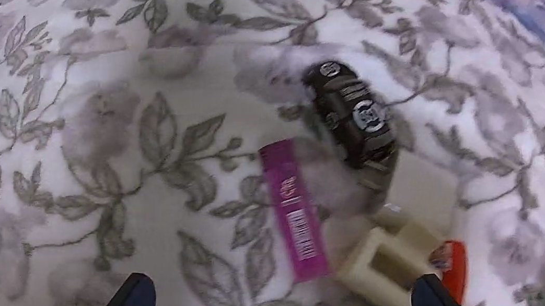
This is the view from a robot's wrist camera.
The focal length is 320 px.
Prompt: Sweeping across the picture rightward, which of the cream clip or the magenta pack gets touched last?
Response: The cream clip

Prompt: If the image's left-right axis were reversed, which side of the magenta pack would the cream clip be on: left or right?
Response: Left

